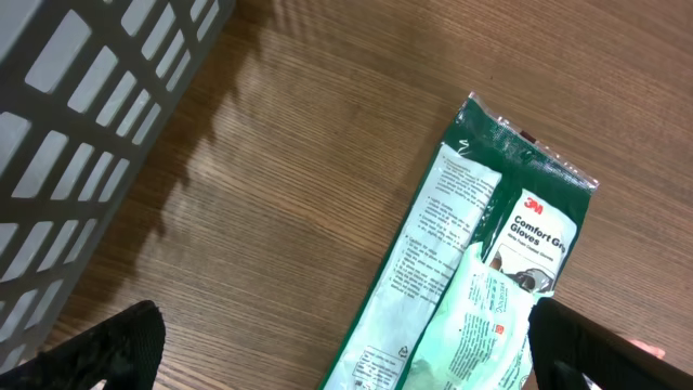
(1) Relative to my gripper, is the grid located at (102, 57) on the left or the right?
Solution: It's left for the grid located at (102, 57).
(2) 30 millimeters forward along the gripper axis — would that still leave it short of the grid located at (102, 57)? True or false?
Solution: True
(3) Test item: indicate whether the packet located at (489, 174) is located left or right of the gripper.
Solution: From what I can see, right.
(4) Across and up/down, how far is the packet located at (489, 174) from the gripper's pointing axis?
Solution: The gripper should go 11.0 centimeters right and 3.2 centimeters down.
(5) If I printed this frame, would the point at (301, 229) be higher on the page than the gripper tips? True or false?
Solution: True.
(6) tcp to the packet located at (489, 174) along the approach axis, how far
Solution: Approximately 17.9 centimeters.
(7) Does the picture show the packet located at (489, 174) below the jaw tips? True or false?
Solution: False.
